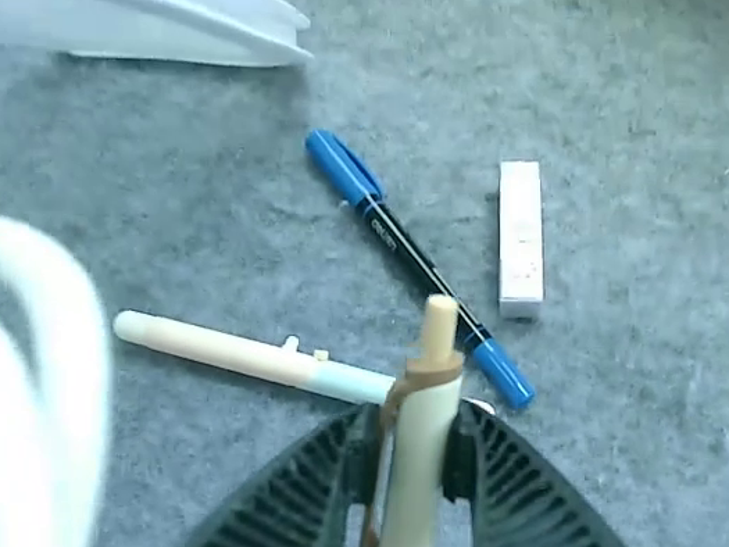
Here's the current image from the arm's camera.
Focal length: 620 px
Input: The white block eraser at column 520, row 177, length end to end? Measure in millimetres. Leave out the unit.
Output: 61
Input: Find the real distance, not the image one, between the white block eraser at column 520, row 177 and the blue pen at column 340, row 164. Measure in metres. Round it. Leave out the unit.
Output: 0.07
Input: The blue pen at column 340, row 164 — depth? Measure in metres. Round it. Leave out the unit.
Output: 0.25
